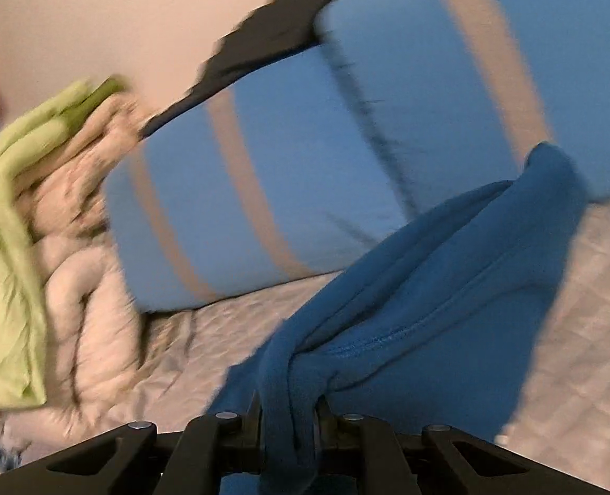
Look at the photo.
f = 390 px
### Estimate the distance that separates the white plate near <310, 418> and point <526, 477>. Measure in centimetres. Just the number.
Not in this picture.

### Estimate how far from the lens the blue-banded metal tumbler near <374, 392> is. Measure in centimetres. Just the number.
Not in frame.

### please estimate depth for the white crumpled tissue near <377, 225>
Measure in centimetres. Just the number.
No white crumpled tissue in this image.

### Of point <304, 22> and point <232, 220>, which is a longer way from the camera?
point <232, 220>

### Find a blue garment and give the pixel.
<424, 295>

